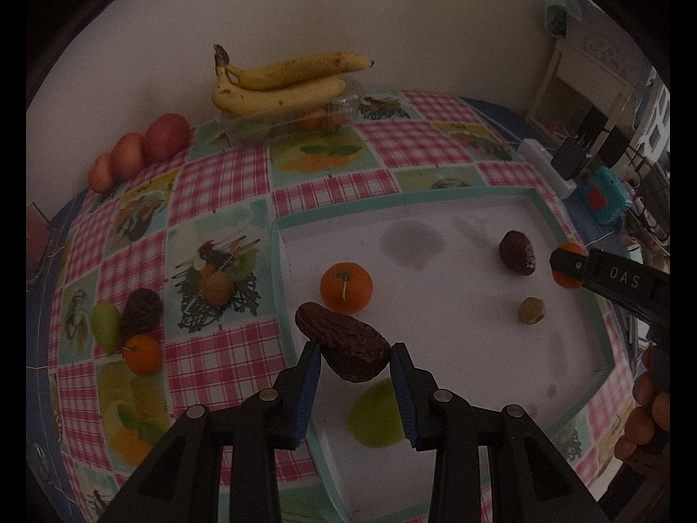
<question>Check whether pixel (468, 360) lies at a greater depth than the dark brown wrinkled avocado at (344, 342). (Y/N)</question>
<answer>Y.</answer>
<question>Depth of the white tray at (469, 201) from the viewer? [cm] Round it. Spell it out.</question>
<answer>Twenty-two centimetres.</answer>
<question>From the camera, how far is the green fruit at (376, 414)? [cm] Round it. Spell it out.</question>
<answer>Twelve centimetres.</answer>
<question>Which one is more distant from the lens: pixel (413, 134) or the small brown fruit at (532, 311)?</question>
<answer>Pixel (413, 134).</answer>
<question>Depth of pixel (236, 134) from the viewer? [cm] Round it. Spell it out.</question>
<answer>Twenty-four centimetres.</answer>
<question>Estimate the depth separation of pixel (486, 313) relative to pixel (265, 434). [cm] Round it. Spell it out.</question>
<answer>Thirteen centimetres.</answer>
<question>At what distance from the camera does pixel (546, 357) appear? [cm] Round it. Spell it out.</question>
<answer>Seventeen centimetres.</answer>
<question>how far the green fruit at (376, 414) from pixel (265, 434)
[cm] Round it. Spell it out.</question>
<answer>Eight centimetres.</answer>
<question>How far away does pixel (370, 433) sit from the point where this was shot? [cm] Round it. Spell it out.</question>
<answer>Twelve centimetres.</answer>
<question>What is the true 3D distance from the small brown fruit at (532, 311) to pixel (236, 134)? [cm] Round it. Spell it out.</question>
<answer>Thirty-seven centimetres.</answer>
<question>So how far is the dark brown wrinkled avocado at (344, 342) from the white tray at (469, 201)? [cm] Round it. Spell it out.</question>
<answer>Twenty centimetres.</answer>
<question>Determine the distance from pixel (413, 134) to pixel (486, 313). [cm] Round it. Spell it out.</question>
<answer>Twenty-five centimetres.</answer>
